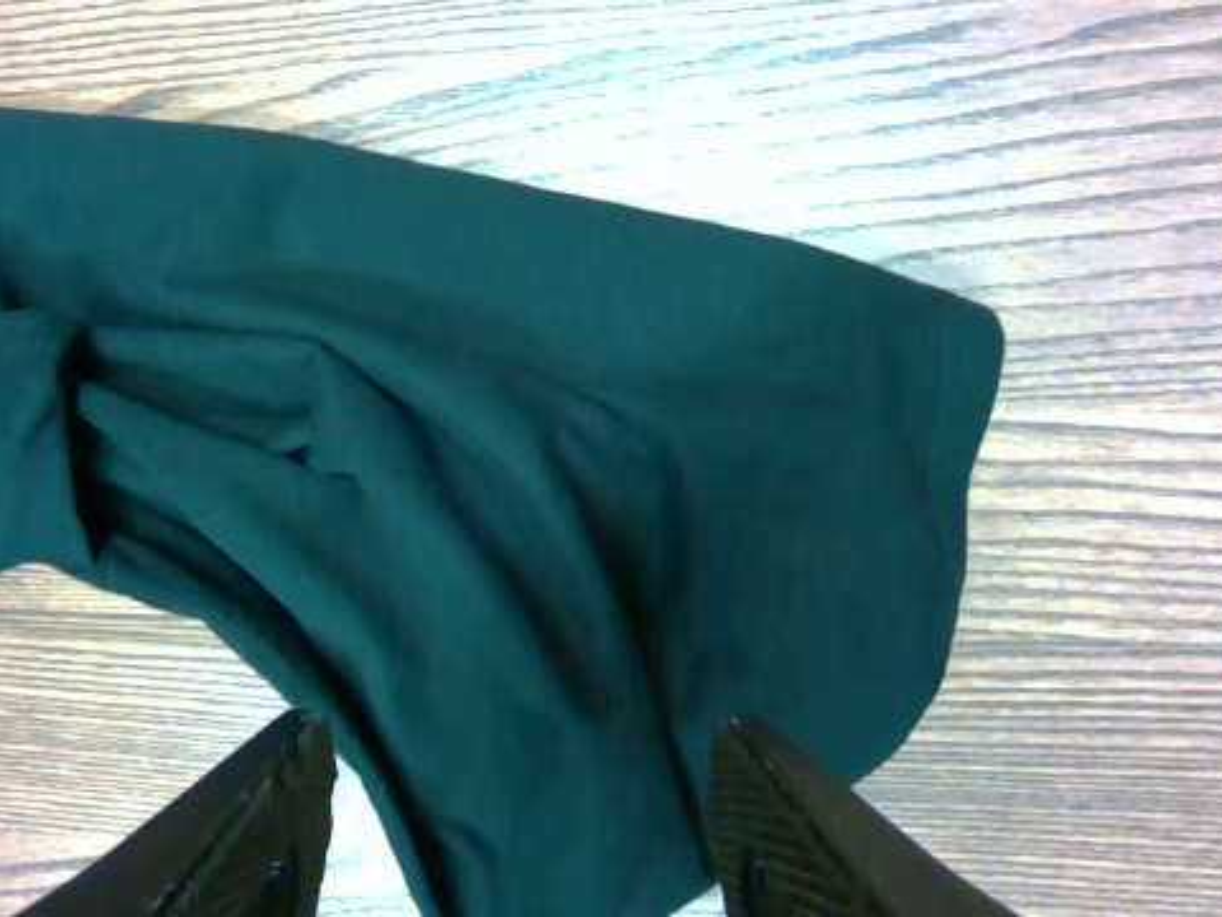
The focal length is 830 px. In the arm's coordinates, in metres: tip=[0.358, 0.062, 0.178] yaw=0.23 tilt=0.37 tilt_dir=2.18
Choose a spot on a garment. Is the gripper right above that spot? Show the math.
Garment: pixel (515, 441)
Going straight down, the gripper lands at: (596, 517)
Gap right in the picture: about -0.026 m
Gap up in the picture: about 0.025 m
Picture right, in the arm's axes = (cos(yaw), sin(yaw)) = (cos(0.23), sin(0.23)) = (0.974, 0.228)
Picture up, in the arm's axes = (-sin(yaw), cos(yaw)) = (-0.228, 0.974)
Move = gap right * picture right + gap up * picture up = -0.026 * (0.974, 0.228) + 0.025 * (-0.228, 0.974) = (-0.031, 0.018) m
New position = tip + move = (0.358, 0.062) + (-0.031, 0.018) = (0.327, 0.080) m
Length of the move = sqrt((-0.031)^2 + 0.018^2) = 0.036 m
Lined up (within 0.02 m)? 0.036 >= 0.02, so no
